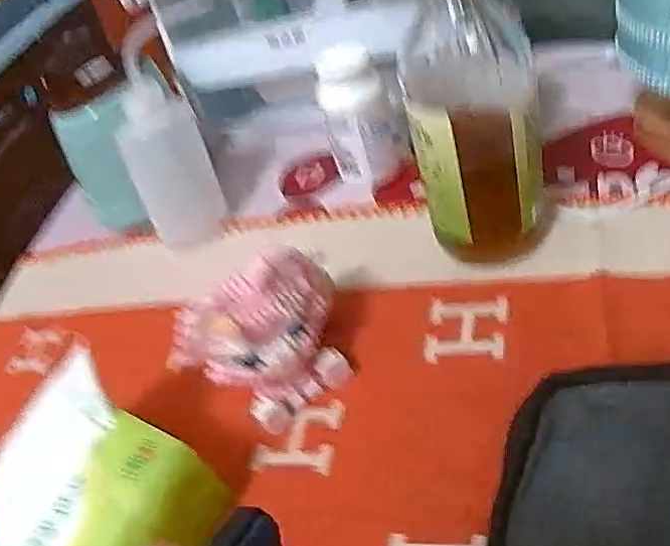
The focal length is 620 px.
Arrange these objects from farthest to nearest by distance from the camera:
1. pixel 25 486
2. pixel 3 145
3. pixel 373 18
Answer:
pixel 3 145 → pixel 373 18 → pixel 25 486

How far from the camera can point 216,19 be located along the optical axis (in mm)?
505

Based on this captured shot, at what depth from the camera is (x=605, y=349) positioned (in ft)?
1.039

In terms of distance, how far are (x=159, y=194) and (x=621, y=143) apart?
0.357m

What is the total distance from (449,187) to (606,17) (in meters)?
0.387

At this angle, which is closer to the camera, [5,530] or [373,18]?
[5,530]

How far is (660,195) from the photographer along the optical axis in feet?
1.271

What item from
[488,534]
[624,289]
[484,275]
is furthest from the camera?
[484,275]

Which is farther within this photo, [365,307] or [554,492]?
[365,307]

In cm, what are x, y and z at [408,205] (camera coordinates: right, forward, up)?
(5.3, 44.8, 4.9)

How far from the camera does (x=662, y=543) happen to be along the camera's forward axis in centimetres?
22.3

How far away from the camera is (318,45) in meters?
0.473

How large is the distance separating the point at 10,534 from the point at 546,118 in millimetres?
481

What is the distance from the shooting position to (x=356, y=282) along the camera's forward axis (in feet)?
1.335

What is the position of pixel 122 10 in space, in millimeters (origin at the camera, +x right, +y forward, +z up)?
(-276, 684, 319)

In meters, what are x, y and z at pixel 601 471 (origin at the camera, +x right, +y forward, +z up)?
(0.121, 0.258, -0.092)

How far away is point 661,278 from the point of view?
1.110ft

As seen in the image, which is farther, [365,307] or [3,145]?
[3,145]

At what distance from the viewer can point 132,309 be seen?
0.461 meters

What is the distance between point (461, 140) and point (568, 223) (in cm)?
12.3

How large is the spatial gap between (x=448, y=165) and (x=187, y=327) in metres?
0.162

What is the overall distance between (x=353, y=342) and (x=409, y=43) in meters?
0.175

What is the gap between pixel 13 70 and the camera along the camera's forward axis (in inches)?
54.11
